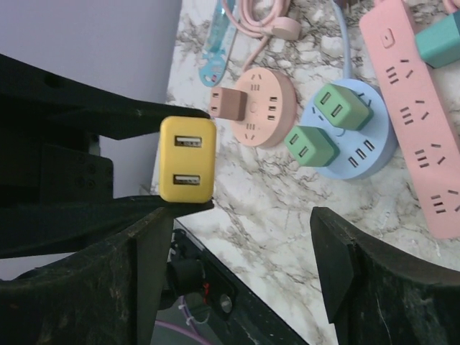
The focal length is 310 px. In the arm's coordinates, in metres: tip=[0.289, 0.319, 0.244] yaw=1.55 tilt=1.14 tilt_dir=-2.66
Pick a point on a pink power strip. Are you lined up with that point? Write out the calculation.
Pink power strip: pixel (428, 140)
Where the gripper would land, going straight down: (416, 198)
Error right in the picture ≈ 0.022 m
Error up in the picture ≈ 0.052 m
Picture right, in the arm's axes = (cos(yaw), sin(yaw)) = (cos(1.55), sin(1.55)) = (0.021, 1.000)
Picture up, in the arm's axes = (-sin(yaw), cos(yaw)) = (-1.000, 0.021)
Move = error right · picture right + error up · picture up = 0.022 · (0.021, 1.000) + 0.052 · (-1.000, 0.021) = (-0.052, 0.023) m
New position = tip + move = (0.289, 0.319) + (-0.052, 0.023) = (0.237, 0.342) m
Distance to move = √((-0.052)² + 0.023²) = 0.057 m
Lined up (within 0.02 m)? 0.057 ≥ 0.02, so no
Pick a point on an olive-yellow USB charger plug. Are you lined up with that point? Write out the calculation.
Olive-yellow USB charger plug: pixel (187, 133)
Where the gripper would land, going straight down: (416, 198)
Error right in the picture ≈ -0.011 m
Error up in the picture ≈ 0.038 m
Picture right, in the arm's axes = (cos(yaw), sin(yaw)) = (cos(1.55), sin(1.55)) = (0.021, 1.000)
Picture up, in the arm's axes = (-sin(yaw), cos(yaw)) = (-1.000, 0.021)
Move = error right · picture right + error up · picture up = -0.011 · (0.021, 1.000) + 0.038 · (-1.000, 0.021) = (-0.038, -0.010) m
New position = tip + move = (0.289, 0.319) + (-0.038, -0.010) = (0.251, 0.309) m
Distance to move = √((-0.038)² + (-0.010)²) = 0.039 m
Lined up (within 0.02 m)? 0.039 ≥ 0.02, so no
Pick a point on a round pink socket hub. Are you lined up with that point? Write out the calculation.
Round pink socket hub: pixel (264, 129)
Where the gripper would land, going straight down: (416, 198)
Error right in the picture ≈ -0.178 m
Error up in the picture ≈ 0.091 m
Picture right, in the arm's axes = (cos(yaw), sin(yaw)) = (cos(1.55), sin(1.55)) = (0.021, 1.000)
Picture up, in the arm's axes = (-sin(yaw), cos(yaw)) = (-1.000, 0.021)
Move = error right · picture right + error up · picture up = -0.178 · (0.021, 1.000) + 0.091 · (-1.000, 0.021) = (-0.095, -0.176) m
New position = tip + move = (0.289, 0.319) + (-0.095, -0.176) = (0.194, 0.143) m
Distance to move = √((-0.095)² + (-0.176)²) = 0.200 m
Lined up (within 0.02 m)? 0.200 ≥ 0.02, so no
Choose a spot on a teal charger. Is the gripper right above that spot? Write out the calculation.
Teal charger: pixel (448, 41)
Where the gripper would land, going straight down: (416, 198)
Error right in the picture ≈ 0.044 m
Error up in the picture ≈ 0.129 m
Picture right, in the arm's axes = (cos(yaw), sin(yaw)) = (cos(1.55), sin(1.55)) = (0.021, 1.000)
Picture up, in the arm's axes = (-sin(yaw), cos(yaw)) = (-1.000, 0.021)
Move = error right · picture right + error up · picture up = 0.044 · (0.021, 1.000) + 0.129 · (-1.000, 0.021) = (-0.128, 0.047) m
New position = tip + move = (0.289, 0.319) + (-0.128, 0.047) = (0.161, 0.366) m
Distance to move = √((-0.128)² + 0.047²) = 0.136 m
Lined up (within 0.02 m)? 0.136 ≥ 0.02, so no
